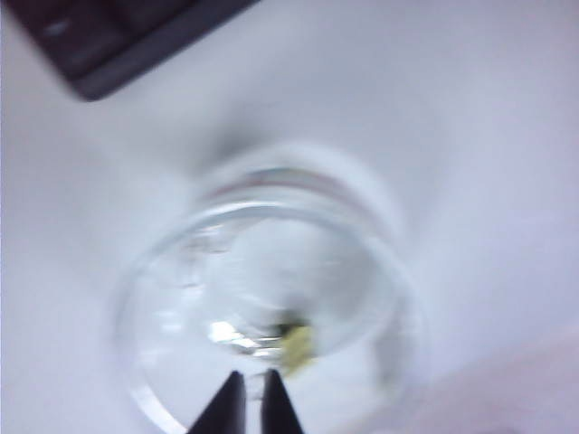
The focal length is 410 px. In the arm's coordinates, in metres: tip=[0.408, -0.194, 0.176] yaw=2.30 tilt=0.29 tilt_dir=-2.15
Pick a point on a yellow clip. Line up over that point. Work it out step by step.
Yellow clip: at (298, 347)
Where the gripper would land: (292, 256)
Offset right in the picture ~ 0.003 m
Offset up in the picture ~ -0.047 m
Picture right, in the arm's axes = (cos(yaw), sin(yaw)) = (cos(2.30), sin(2.30)) = (-0.666, 0.746)
Picture up, in the arm's axes = (-sin(yaw), cos(yaw)) = (-0.746, -0.666)
Move = offset right * picture right + offset up * picture up = 0.003 * (-0.666, 0.746) + (-0.047) * (-0.746, -0.666) = (0.033, 0.034) m
Target = tip + move = (0.408, -0.194) + (0.033, 0.034) = (0.441, -0.160) m
Distance to move = sqrt(0.033**2 + 0.034**2) = 0.047 m
Already lined up (within 0.02 m)? 0.047 >= 0.02, so no
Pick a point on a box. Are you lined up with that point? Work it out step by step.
Box: at (173, 299)
Where the gripper would land: (292, 256)
Offset right in the picture ~ -0.056 m
Offset up in the picture ~ -0.025 m
Picture right, in the arm's axes = (cos(yaw), sin(yaw)) = (cos(2.30), sin(2.30)) = (-0.666, 0.746)
Picture up, in the arm's axes = (-sin(yaw), cos(yaw)) = (-0.746, -0.666)
Move = offset right * picture right + offset up * picture up = -0.056 * (-0.666, 0.746) + (-0.025) * (-0.746, -0.666) = (0.056, -0.025) m
Target = tip + move = (0.408, -0.194) + (0.056, -0.025) = (0.464, -0.219) m
Distance to move = sqrt(0.056**2 + (-0.025)**2) = 0.061 m
Lined up (within 0.02 m)? 0.061 >= 0.02, so no
